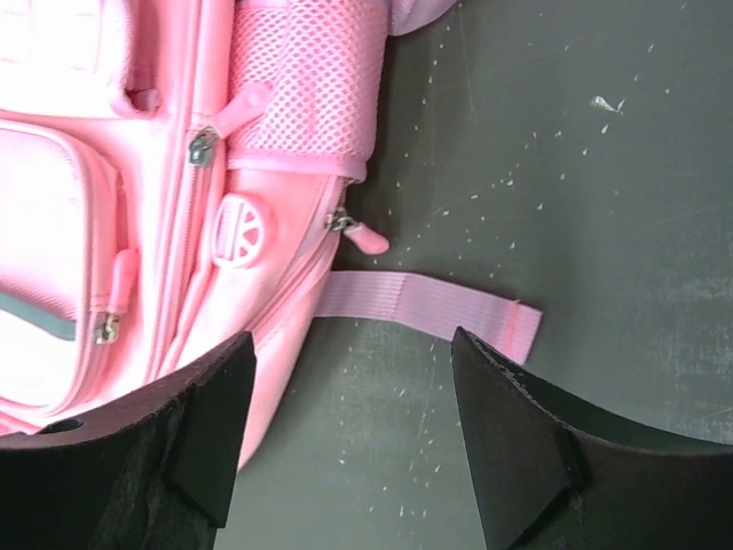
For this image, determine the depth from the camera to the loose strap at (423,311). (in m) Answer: The camera is 0.230 m from the loose strap at (423,311).
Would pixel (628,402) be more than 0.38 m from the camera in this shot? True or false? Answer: False.
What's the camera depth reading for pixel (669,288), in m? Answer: I'd say 0.179 m.
